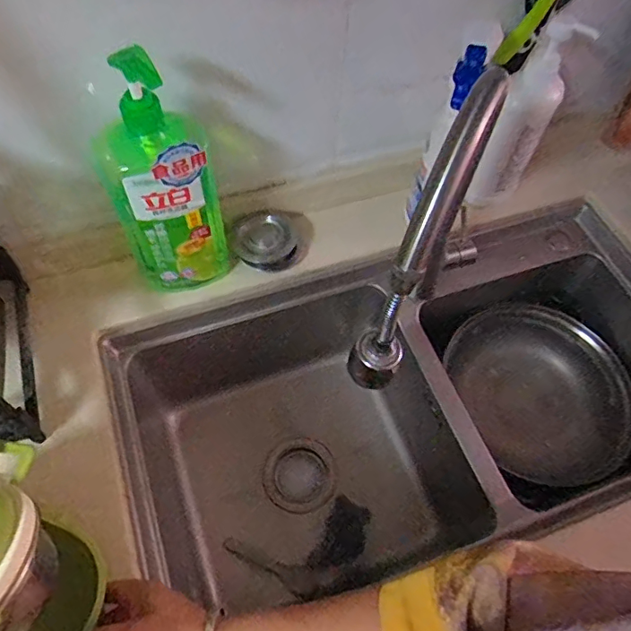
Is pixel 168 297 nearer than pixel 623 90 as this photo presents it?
Yes

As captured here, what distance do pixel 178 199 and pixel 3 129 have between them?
17.9cm

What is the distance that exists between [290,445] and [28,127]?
1.750ft

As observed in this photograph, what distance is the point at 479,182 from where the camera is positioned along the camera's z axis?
2.377 feet

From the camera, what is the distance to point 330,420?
0.808 meters

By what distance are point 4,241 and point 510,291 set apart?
0.734 m

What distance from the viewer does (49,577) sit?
1.240 ft

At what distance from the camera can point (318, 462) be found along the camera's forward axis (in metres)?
0.774

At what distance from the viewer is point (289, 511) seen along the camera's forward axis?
0.739m

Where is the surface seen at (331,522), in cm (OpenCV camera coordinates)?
(2.2, 29.2, 72.3)

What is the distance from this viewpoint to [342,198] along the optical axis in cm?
71.4

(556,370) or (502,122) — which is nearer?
(502,122)

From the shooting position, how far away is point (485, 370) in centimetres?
87.4

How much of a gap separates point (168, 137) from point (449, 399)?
17.36 inches

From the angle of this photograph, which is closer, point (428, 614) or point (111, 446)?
point (428, 614)

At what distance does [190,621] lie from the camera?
0.379 m

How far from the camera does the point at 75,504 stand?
1.709ft

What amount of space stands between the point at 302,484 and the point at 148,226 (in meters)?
0.436

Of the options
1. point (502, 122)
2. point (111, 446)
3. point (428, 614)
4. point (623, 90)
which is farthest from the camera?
point (623, 90)

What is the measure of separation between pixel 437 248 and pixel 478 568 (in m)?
0.381

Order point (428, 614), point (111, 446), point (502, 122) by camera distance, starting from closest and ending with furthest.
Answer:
1. point (428, 614)
2. point (111, 446)
3. point (502, 122)

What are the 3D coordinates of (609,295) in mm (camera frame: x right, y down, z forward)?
(434, -30, 759)

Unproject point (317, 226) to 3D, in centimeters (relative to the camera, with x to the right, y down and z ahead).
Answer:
(0.3, -12.5, 72.0)
